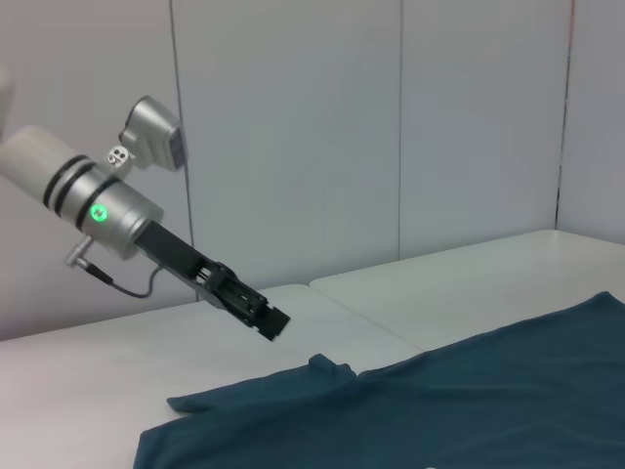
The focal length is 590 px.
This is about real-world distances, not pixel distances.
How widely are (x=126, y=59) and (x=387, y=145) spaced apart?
17.46 inches

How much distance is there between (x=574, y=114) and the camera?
1.17m

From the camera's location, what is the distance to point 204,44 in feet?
2.76

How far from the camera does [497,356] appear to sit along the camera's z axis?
27.18 inches

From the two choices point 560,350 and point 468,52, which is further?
point 468,52

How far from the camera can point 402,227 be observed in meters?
1.09

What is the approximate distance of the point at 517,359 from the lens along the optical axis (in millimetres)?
683

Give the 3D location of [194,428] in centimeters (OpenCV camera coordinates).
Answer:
(-11.7, 18.1, 56.4)

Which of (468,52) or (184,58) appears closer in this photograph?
(184,58)

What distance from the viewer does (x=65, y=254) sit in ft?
2.74

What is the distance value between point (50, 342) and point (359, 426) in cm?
45.7

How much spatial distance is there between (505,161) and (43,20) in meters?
0.82

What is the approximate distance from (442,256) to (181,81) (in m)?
0.56

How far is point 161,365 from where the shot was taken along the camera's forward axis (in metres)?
0.71

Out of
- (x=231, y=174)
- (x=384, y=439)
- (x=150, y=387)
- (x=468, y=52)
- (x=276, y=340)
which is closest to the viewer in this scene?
(x=384, y=439)

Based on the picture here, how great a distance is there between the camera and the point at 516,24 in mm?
1074

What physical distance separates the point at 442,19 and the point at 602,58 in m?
0.33

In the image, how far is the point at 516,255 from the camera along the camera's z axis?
109.4 centimetres

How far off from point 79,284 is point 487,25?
0.80 metres

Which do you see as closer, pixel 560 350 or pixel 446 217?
pixel 560 350

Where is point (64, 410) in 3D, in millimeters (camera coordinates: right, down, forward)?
(-262, 180, 619)

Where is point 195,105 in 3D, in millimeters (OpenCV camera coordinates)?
(-177, -190, 859)

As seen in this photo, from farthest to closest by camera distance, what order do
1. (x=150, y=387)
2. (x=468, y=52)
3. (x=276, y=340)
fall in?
(x=468, y=52)
(x=276, y=340)
(x=150, y=387)
